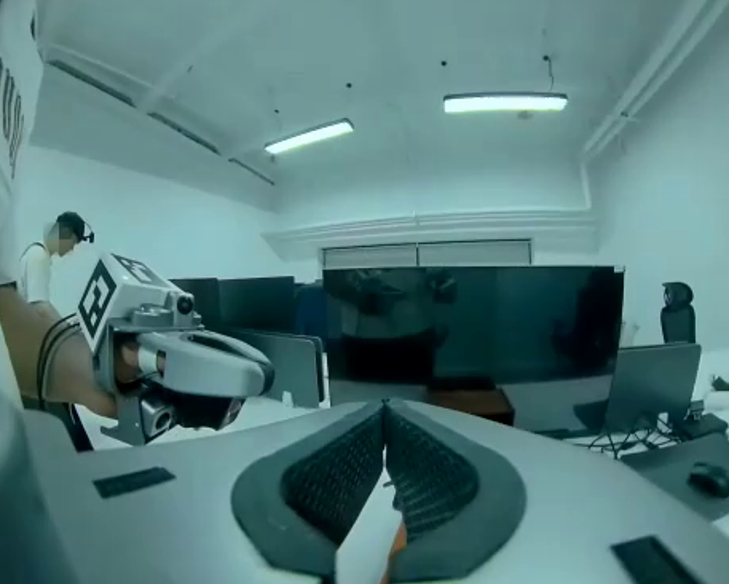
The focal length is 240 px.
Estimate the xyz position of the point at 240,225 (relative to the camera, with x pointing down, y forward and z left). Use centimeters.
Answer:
(-110.0, 377.8, 212.4)

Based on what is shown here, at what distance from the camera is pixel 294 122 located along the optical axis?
2.92 m

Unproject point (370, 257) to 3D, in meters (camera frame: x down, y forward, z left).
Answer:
(-0.604, 4.184, -0.109)

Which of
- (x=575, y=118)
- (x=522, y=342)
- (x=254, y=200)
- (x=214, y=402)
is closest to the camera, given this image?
(x=214, y=402)

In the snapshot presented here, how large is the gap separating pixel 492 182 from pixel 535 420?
345.1cm

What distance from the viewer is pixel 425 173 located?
3.30 meters

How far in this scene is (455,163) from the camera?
310.4 cm

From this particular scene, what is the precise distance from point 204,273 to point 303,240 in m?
1.74

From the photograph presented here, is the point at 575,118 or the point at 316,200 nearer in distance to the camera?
the point at 575,118

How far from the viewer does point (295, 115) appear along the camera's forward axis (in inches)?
110.27

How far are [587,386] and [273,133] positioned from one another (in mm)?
4094

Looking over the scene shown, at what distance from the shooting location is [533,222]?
105.29 inches

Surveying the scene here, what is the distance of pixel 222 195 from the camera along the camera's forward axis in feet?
11.25

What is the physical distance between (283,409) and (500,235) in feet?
11.67

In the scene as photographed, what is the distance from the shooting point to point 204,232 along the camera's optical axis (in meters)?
3.17

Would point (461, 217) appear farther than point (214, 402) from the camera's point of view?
Yes

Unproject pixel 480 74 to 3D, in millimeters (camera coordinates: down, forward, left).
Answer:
(-2385, 1859, -1234)

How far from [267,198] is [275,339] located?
4.36 metres

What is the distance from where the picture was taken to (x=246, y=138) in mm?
3183

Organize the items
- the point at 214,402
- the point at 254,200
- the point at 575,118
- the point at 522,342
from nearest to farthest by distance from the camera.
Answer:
the point at 214,402, the point at 522,342, the point at 575,118, the point at 254,200

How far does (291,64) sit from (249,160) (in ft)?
7.38

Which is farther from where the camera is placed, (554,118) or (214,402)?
(554,118)

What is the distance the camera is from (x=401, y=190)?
3.48 metres
